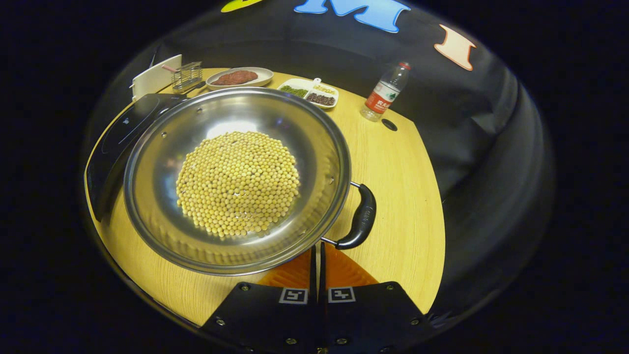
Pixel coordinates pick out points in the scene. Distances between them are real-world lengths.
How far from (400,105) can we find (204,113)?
58.9 cm

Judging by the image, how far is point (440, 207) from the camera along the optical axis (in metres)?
0.281

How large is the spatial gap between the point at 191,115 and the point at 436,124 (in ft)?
2.412

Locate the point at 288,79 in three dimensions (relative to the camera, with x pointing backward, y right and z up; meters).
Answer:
(-0.422, -0.090, 0.381)

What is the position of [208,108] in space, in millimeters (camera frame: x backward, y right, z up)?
(-180, -168, 128)

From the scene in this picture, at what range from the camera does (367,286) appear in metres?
0.064

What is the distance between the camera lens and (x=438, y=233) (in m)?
0.237

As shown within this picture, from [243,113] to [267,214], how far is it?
0.178 meters

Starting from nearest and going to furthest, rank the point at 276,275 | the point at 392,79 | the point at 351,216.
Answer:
the point at 276,275 → the point at 351,216 → the point at 392,79

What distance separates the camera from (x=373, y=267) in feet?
0.582

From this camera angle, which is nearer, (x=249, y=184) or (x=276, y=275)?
(x=276, y=275)

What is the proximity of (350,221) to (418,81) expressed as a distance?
0.554 meters

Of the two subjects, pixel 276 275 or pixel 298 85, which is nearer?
pixel 276 275

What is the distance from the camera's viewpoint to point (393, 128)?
0.404 m

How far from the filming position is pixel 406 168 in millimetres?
315

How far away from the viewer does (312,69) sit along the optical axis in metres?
0.424

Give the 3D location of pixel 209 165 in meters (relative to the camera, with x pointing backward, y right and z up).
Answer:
(-0.175, -0.142, 0.023)

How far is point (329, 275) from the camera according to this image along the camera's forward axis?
8.6cm

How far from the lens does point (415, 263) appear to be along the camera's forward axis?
190 millimetres

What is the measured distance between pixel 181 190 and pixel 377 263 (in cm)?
28.5

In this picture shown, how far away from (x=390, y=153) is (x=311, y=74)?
1.382 feet

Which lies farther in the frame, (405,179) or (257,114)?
(405,179)

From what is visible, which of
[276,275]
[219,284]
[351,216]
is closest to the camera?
[276,275]
